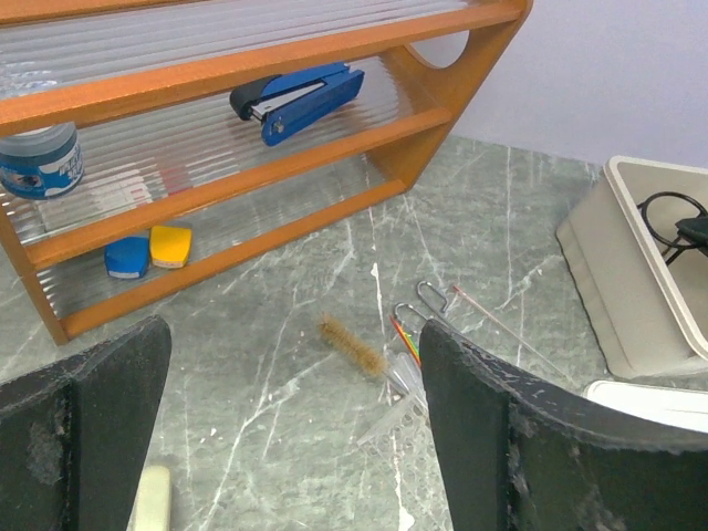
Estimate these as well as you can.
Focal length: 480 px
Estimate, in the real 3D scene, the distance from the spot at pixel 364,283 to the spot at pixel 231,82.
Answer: 34.3 cm.
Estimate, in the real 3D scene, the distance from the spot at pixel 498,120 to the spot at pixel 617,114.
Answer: 19.6 cm.
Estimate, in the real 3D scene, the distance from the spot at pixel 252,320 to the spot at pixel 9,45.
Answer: 34.3 cm.
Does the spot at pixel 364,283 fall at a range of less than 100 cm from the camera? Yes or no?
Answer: Yes.
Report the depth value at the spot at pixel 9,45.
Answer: 26.4 cm.
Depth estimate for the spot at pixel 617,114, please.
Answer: 81.7 cm.
